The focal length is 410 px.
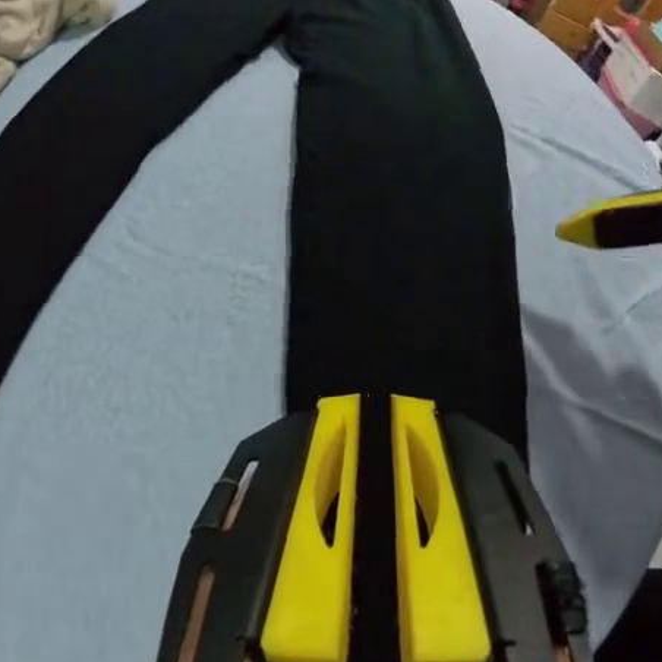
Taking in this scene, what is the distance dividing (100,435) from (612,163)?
0.718 metres

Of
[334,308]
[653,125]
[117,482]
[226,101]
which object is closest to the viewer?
[117,482]

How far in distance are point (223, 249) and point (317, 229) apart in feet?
0.276

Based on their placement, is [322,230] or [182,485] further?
[322,230]

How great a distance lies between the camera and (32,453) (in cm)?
26.3

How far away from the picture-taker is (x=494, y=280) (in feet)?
1.212

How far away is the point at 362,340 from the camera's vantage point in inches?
12.82

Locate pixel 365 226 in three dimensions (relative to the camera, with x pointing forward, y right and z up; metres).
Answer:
(0.378, 0.030, 0.097)

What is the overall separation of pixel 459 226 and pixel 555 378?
174 mm

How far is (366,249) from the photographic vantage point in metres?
0.366

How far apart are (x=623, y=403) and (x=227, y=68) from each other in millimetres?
597

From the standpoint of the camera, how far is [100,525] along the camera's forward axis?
0.812 ft

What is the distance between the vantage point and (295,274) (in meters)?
0.347

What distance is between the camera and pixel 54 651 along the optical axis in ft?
0.658

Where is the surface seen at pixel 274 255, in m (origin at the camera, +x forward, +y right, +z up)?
(0.357, -0.049, 0.066)

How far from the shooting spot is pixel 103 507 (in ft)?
0.831

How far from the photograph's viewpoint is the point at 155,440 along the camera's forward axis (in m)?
0.279

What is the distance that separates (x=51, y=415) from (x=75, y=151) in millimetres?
290

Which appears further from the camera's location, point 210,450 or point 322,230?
point 322,230

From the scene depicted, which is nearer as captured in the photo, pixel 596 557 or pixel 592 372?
pixel 596 557

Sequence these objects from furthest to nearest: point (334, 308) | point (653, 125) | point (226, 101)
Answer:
point (653, 125), point (226, 101), point (334, 308)

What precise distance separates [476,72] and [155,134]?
0.461m

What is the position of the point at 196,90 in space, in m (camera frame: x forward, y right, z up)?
(0.451, -0.164, 0.294)
